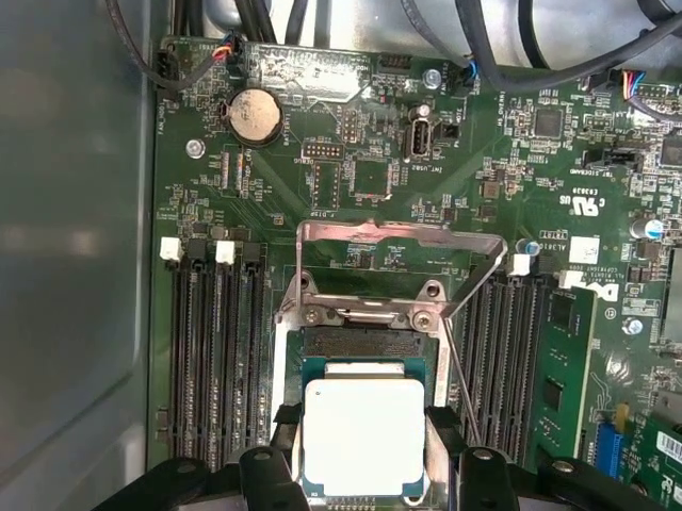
Judging by eye, the surface at [147, 374] is 18.1 cm from the camera.
The distance between the lens and the surface at [273, 283] is 17.9 cm.
The distance separating the surface at [320, 293] and the surface at [468, 458] is roughly 9.4 cm.
The segment joining the surface at [326, 261] and the surface at [273, 283] has a length of 2.5 cm.
Weighing the surface at [468, 458] against the surface at [326, 261] for camera distance, the nearer is the surface at [468, 458].
The estimated distance from the surface at [147, 374] to the surface at [36, 126] is 11.3 cm.
Judging by eye, the surface at [163, 231] is 17.5 cm from the camera.
The surface at [320, 293] is more remote from the camera than the surface at [36, 126] by 7.7 cm.
